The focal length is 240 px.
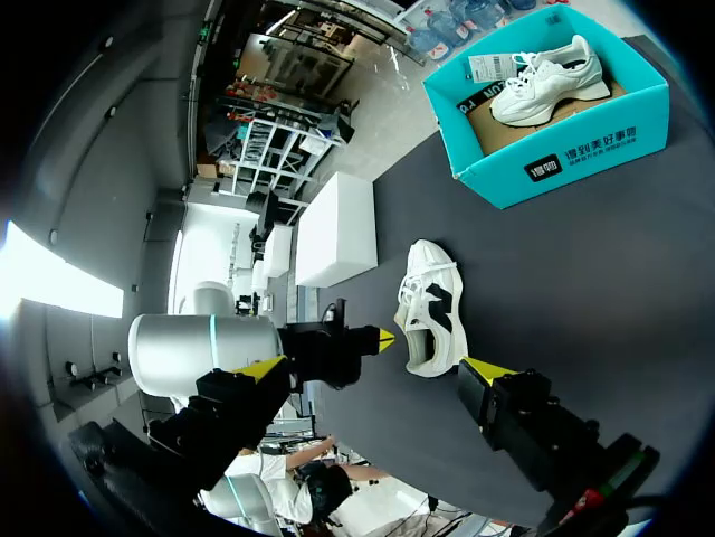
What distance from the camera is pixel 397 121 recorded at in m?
2.061

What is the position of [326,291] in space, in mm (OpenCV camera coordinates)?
(-207, 68, 1001)

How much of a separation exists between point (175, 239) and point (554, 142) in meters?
5.340

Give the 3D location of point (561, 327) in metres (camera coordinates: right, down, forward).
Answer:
(0.298, 0.082, 0.281)

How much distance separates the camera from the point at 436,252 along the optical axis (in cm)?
46.7

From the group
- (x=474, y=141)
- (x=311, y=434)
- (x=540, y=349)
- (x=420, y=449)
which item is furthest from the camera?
(x=311, y=434)

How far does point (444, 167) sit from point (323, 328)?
18.51 inches

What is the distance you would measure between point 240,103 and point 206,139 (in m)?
0.818

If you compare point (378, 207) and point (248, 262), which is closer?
point (378, 207)

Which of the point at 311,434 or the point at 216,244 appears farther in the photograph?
the point at 216,244

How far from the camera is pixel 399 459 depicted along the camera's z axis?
1.722ft

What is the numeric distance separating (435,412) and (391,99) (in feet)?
9.633

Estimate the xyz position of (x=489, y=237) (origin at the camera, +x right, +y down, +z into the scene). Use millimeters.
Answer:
(224, -74, 413)

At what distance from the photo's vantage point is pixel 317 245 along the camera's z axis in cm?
75.2

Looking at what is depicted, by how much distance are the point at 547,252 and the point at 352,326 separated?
25.36 inches

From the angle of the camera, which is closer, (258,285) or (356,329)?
(356,329)

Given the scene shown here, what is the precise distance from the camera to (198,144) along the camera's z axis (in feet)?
10.380

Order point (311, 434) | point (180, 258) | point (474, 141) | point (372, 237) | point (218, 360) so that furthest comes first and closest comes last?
1. point (180, 258)
2. point (311, 434)
3. point (372, 237)
4. point (474, 141)
5. point (218, 360)

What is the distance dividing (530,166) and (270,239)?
1753 millimetres

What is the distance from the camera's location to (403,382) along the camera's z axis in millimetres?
565

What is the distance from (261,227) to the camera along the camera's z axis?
336.3cm

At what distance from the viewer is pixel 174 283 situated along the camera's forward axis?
3371 millimetres

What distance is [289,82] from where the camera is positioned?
140.88 inches
